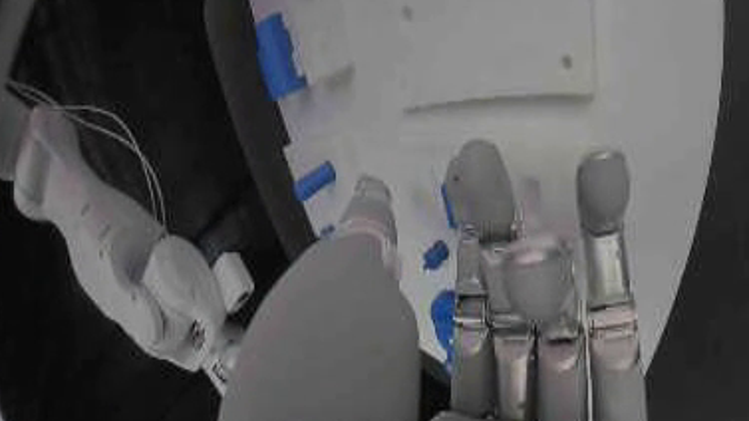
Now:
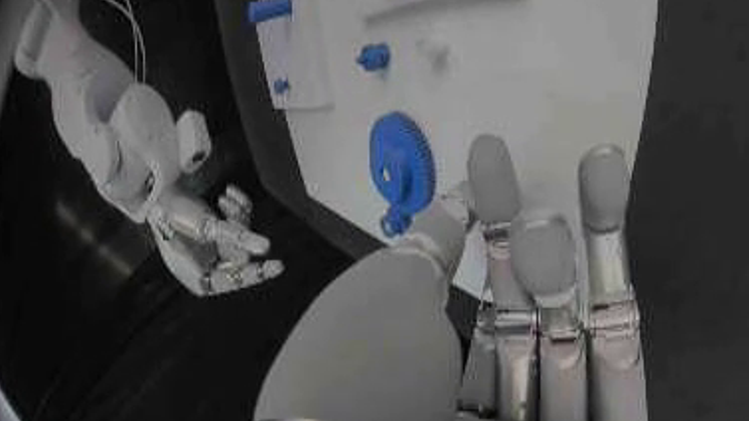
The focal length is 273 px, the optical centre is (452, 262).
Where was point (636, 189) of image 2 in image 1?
[656, 370]
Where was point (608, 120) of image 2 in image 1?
[640, 337]
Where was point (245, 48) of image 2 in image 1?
[269, 165]
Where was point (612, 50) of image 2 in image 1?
[648, 300]
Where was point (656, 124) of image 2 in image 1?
[674, 338]
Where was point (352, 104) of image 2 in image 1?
[408, 269]
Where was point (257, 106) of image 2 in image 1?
[287, 216]
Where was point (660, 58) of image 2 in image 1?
[683, 303]
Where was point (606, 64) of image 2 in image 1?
[642, 307]
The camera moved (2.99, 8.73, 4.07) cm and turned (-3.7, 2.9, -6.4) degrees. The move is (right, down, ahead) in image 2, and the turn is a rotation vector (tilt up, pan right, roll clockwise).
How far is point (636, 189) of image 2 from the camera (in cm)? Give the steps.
Same point in image 1: (656, 370)
Lens distortion: too large to triangulate
Depth by eye ≈ 10.9 cm
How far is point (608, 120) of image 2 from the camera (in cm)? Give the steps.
Same point in image 1: (640, 337)
Lens distortion: too large to triangulate
Depth by eye ≈ 10.1 cm
